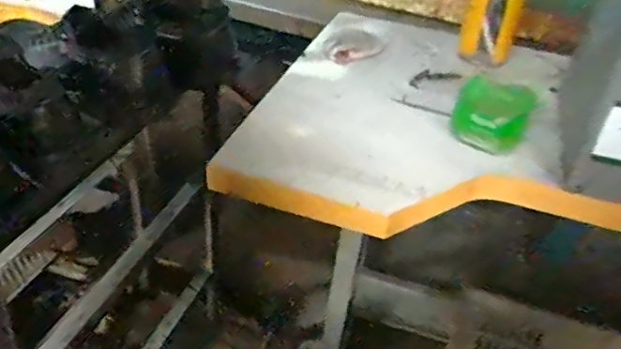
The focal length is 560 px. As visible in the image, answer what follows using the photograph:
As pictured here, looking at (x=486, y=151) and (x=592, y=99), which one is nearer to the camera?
(x=486, y=151)

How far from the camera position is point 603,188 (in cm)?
64.6

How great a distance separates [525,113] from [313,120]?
0.282m

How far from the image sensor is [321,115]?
786 mm

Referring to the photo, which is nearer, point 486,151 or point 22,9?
point 486,151

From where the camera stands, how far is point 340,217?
2.114 feet

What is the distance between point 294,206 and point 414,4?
2.320 ft

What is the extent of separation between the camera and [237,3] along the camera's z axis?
1.223m

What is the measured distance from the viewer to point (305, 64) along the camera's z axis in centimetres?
87.2

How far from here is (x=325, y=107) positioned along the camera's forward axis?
0.797 meters

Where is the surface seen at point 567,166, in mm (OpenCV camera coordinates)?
(296, -9, 645)

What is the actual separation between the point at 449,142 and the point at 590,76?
252 mm

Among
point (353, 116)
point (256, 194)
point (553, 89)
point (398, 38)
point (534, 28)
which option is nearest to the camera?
point (256, 194)

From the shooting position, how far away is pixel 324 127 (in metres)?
0.775

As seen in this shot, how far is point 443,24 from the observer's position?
1.208 metres

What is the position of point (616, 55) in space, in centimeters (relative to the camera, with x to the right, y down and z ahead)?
(40.6, -15.7, 74.0)

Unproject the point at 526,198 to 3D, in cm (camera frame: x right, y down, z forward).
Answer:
(26.3, 2.9, 68.0)

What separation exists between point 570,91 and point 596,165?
0.821 feet

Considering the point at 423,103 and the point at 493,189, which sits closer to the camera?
the point at 493,189

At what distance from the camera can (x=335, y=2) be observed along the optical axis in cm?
127.4

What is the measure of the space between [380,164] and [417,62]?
0.287 metres

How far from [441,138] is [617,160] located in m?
0.207

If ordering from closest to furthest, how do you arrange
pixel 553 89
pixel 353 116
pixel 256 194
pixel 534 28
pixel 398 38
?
pixel 256 194 < pixel 353 116 < pixel 553 89 < pixel 398 38 < pixel 534 28
